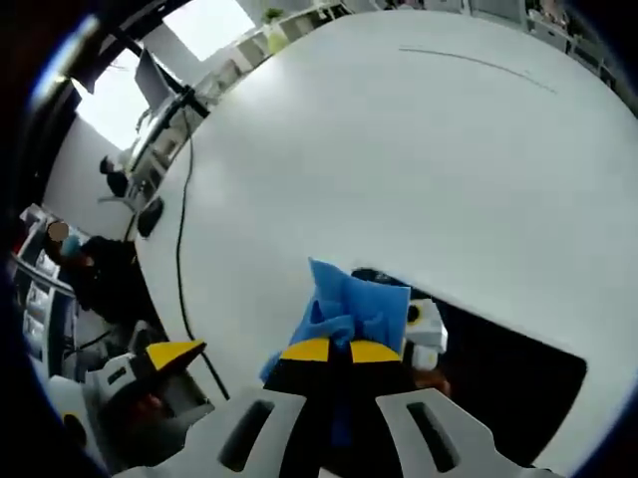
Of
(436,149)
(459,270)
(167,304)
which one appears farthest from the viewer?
(167,304)

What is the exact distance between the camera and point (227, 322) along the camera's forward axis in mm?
180

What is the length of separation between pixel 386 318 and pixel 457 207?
0.10m

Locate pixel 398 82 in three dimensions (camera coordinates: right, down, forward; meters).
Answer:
(0.092, -0.215, 0.208)

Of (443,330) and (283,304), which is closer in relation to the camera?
(443,330)

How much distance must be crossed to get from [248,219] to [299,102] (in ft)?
0.65

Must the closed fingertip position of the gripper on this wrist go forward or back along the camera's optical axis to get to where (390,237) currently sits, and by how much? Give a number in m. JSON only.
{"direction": "forward", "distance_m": 0.023}

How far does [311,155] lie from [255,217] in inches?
3.44

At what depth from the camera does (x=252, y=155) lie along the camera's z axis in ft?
0.83

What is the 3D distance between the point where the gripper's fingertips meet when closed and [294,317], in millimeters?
48

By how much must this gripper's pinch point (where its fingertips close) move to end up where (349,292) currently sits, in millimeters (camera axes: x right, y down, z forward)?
(0, -27, -10)

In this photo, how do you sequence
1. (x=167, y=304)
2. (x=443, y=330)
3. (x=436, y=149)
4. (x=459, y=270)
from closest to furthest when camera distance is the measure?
(x=443, y=330) < (x=459, y=270) < (x=436, y=149) < (x=167, y=304)

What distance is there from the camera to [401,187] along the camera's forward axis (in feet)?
0.53

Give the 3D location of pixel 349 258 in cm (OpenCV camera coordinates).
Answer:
(1.5, 1.1, 15.6)

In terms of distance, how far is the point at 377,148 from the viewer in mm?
181

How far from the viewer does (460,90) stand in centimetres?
17.1

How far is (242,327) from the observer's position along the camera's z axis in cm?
17.1

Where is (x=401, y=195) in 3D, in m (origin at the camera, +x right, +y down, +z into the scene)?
(0.057, -0.038, 0.158)

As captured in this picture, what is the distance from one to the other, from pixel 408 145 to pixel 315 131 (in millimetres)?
110

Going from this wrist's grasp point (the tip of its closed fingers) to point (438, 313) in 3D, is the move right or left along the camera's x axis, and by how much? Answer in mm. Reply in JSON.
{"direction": "right", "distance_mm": 53}

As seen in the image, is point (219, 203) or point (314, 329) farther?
point (219, 203)

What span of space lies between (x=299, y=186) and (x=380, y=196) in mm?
80

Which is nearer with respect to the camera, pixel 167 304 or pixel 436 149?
pixel 436 149

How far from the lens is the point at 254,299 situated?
0.18 metres

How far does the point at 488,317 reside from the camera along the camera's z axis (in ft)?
0.34

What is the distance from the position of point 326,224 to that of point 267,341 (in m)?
0.11

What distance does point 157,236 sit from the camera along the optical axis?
30.9 cm
